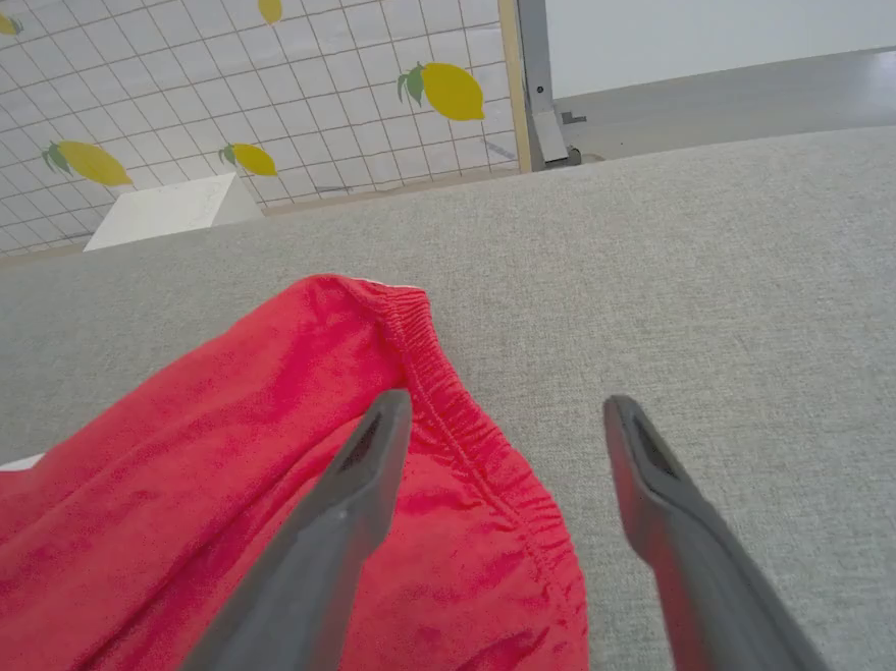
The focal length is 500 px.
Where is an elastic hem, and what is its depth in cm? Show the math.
Location: (495, 465)
Opposite edges: (374, 282), (586, 624)
Size in pixels = sqrt((586 - 374)^2 + (624 - 282)^2) = 402 px
True size: about 14.9 cm
Depth = focal length * true size / size in pixels = 500 * 14.9 / 402 = 18.5 cm
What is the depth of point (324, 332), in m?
0.21
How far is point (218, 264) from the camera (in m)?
0.30
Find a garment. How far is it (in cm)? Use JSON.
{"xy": [29, 600], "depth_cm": 16.0}
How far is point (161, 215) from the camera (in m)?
0.78
